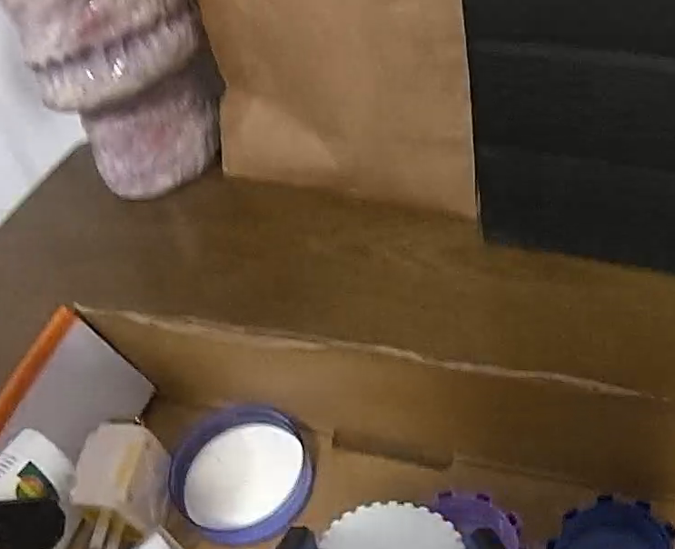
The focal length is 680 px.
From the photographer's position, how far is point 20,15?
0.413 m

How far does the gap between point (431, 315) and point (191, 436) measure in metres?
0.144

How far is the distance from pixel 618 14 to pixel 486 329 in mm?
177

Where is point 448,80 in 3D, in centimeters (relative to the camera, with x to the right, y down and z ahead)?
(6.1, -11.3, 37.6)

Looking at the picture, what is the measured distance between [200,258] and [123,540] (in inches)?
8.37

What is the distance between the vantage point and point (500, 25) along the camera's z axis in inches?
12.29

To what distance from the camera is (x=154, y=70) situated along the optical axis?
1.486 feet

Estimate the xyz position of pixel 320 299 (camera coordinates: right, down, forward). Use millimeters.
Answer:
(-10, 15, 398)

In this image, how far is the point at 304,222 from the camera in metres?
0.455

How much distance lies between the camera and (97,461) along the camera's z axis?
0.293m

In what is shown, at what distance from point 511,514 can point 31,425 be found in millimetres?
226

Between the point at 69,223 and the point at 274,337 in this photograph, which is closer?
the point at 274,337

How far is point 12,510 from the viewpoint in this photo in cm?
19.2

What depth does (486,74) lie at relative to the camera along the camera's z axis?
33.4cm

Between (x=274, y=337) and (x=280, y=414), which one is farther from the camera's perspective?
(x=280, y=414)

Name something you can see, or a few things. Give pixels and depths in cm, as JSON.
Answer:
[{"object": "dark blue cap", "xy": [613, 543], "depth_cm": 23.0}, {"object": "white plug adapter", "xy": [122, 466], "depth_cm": 28.7}]

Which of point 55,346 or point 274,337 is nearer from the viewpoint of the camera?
point 274,337

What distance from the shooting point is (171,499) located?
1.005 ft
